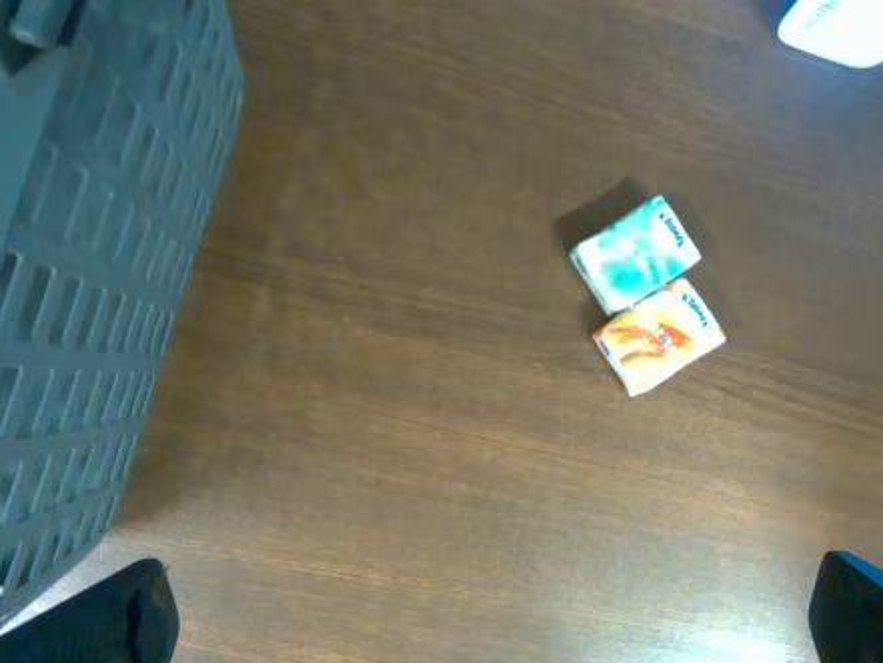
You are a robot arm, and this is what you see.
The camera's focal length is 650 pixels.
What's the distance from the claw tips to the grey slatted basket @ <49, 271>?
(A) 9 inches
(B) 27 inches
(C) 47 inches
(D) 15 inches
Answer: (A) 9 inches
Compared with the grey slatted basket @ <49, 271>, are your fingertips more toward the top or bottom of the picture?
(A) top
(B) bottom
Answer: (B) bottom
